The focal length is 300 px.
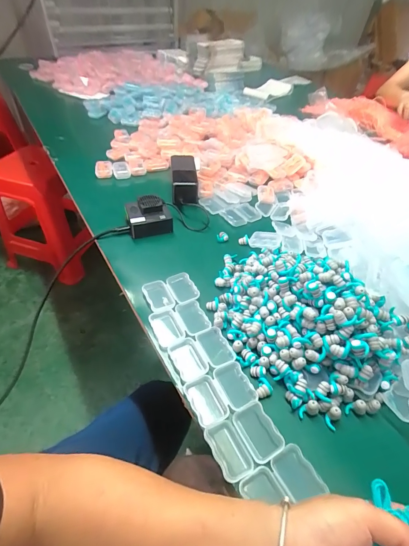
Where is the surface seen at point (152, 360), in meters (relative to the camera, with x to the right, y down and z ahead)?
(-0.198, 0.331, 1.141)

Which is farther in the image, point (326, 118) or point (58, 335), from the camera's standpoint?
point (58, 335)

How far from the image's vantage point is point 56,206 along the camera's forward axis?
1311 mm

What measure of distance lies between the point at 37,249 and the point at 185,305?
1.286 meters

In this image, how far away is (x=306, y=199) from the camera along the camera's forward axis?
619 mm

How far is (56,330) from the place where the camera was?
131.9 centimetres

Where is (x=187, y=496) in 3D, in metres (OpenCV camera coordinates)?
(-0.013, 0.177, 0.239)

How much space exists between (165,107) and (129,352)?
875mm

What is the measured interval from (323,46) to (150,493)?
2.759 metres

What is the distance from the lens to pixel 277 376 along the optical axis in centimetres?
36.7

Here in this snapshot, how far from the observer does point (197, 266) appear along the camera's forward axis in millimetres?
558

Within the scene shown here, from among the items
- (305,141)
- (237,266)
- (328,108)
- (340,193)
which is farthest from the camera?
(328,108)

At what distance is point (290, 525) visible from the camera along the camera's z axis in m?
0.213

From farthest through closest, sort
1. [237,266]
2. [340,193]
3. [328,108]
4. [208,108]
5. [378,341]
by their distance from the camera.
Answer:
[328,108] → [208,108] → [340,193] → [237,266] → [378,341]

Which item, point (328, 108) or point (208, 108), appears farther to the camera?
point (328, 108)

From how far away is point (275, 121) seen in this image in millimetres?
830

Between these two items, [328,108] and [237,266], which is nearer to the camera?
[237,266]

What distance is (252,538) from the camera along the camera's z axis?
8.32 inches

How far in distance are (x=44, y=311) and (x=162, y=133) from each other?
3.171ft

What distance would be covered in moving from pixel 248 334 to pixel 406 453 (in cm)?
21.1

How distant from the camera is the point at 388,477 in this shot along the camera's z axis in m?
0.323

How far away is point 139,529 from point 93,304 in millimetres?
1277

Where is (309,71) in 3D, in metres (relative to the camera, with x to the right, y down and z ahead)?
(0.819, -1.575, 2.353)
